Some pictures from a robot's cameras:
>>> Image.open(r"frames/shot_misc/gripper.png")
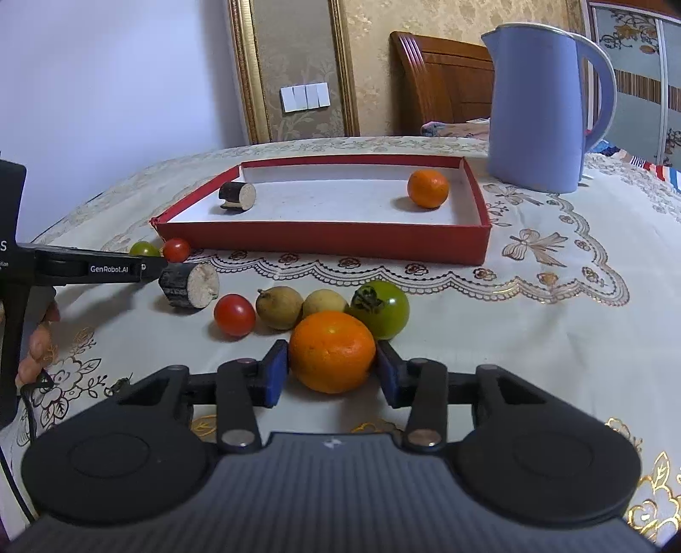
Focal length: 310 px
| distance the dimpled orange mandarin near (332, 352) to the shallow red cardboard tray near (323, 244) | 14.4cm. |
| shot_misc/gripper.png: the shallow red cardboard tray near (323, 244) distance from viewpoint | 25.8cm. |
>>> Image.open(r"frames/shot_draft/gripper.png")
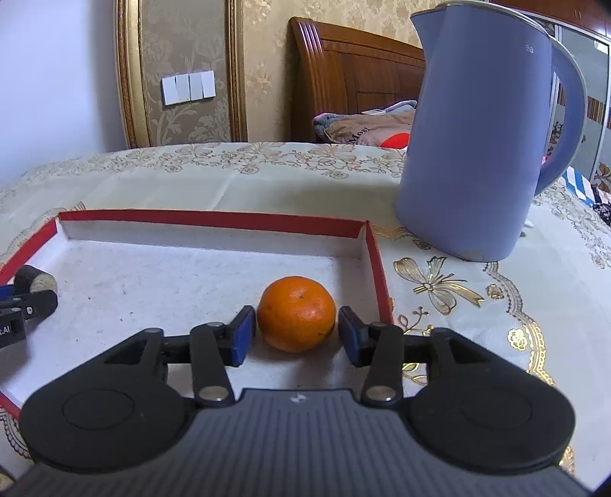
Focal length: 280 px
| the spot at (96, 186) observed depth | 36.8cm. |
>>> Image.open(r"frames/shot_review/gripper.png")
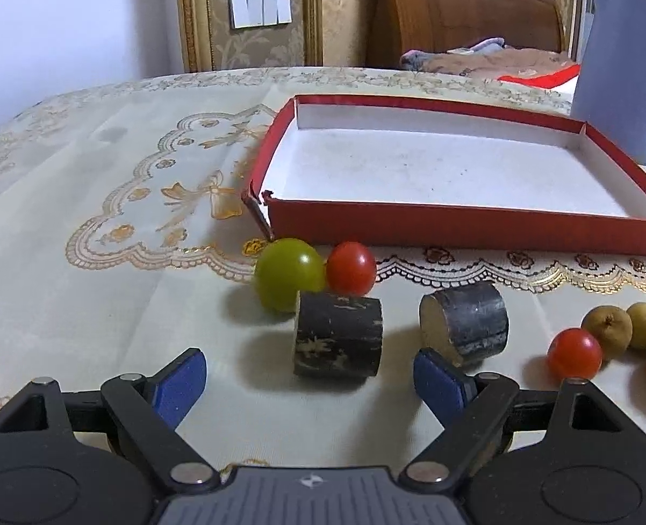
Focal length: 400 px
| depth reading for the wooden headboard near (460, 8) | 126.6cm. |
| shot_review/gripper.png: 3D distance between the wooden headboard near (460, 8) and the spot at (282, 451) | 163.3cm. |
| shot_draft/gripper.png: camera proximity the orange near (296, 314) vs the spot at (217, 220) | The orange near (296, 314). |
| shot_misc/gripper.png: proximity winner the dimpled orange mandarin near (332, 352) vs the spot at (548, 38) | The dimpled orange mandarin near (332, 352). |
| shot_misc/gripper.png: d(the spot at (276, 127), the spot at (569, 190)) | 92.2cm. |
